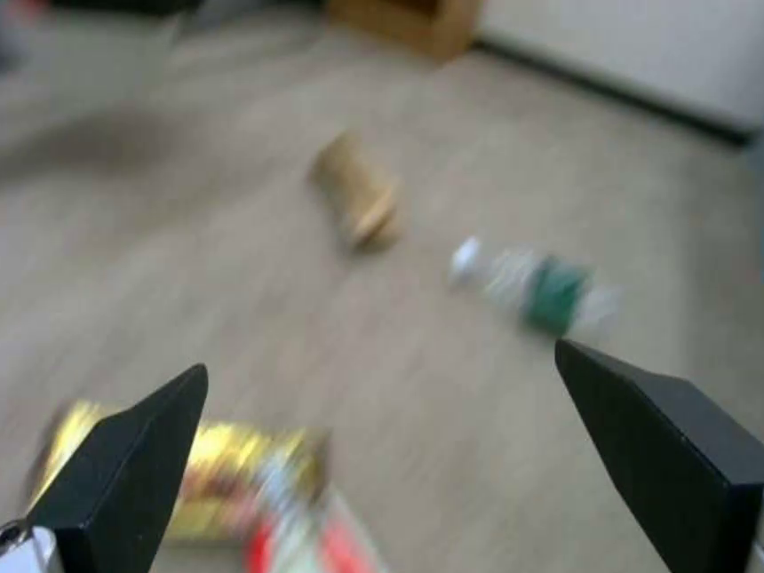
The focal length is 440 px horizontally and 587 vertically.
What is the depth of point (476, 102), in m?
1.024
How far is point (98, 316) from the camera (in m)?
0.415
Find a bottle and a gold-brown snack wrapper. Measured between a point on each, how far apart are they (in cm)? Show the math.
Bottle: at (551, 291), depth ≈ 50.9 cm
Gold-brown snack wrapper: at (216, 500), depth ≈ 30.4 cm
Gap in the image plane ≈ 34.9 cm
Depth gap = 50.9 - 30.4 = 20.5 cm
Distance = √(gap in the image plane² + depth gap²) = √(34.9² + 20.5²) = 40.5 cm
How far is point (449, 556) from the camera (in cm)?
31.9
